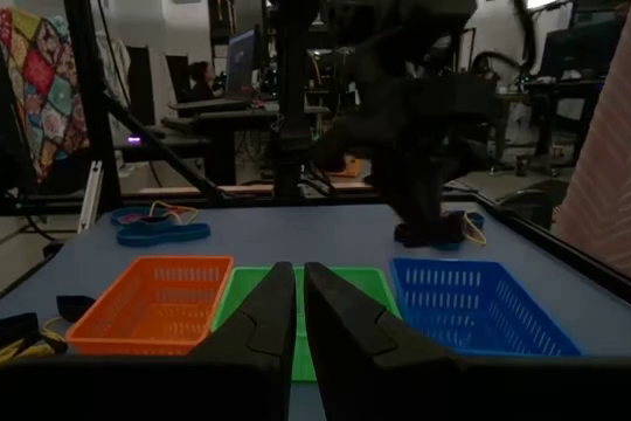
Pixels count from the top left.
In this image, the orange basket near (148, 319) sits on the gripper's left.
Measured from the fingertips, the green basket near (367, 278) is 29.6 centimeters away.
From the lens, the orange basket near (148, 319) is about 40.8 centimeters away.
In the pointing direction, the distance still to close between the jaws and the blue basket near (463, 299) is 24.8 centimeters.
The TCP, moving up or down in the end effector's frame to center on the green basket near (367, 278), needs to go 14.2 centimeters down.
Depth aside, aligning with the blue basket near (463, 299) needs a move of 19.9 centimeters right and 17.1 centimeters down.
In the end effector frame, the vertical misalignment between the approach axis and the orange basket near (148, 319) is 19.4 centimeters down.
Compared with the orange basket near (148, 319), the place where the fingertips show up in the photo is higher.
